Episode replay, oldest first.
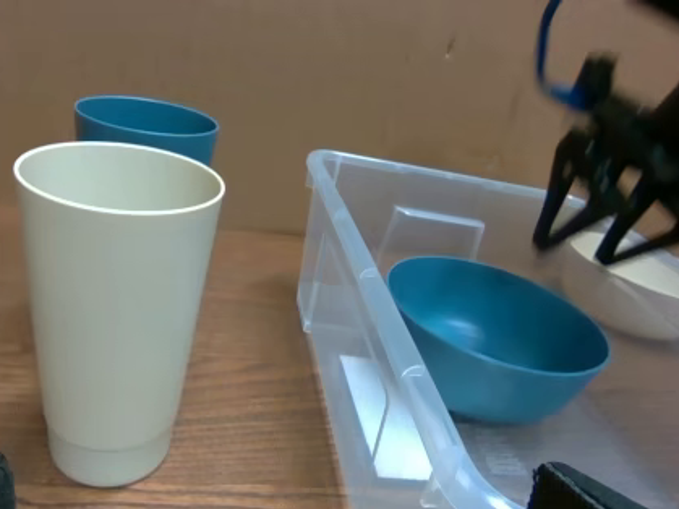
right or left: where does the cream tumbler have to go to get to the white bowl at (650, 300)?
Right.
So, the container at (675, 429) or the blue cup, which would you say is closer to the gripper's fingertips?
The blue cup.
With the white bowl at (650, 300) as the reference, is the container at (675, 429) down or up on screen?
Down.
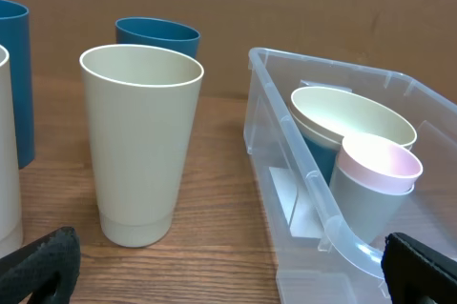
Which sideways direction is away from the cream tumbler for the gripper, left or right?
Right.
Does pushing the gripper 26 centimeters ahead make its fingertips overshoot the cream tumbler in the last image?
Yes.
